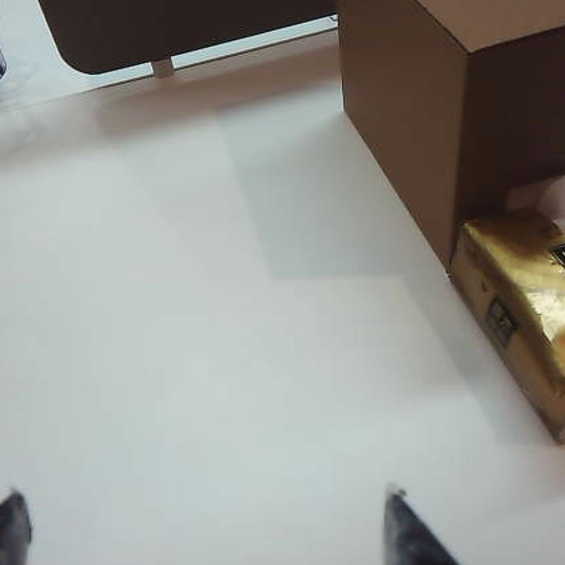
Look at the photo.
1. Tell me whether the brown cardboard box at pixel column 478, row 55 is left or right of the end effector.
right
2. how far in front of the tool tip is the brown cardboard box at pixel column 478, row 55, along the approach
0.266m
3. How far above or below the gripper's pointing line does the brown cardboard box at pixel column 478, row 55 sit in the in-hand camera?
up by 0.026m
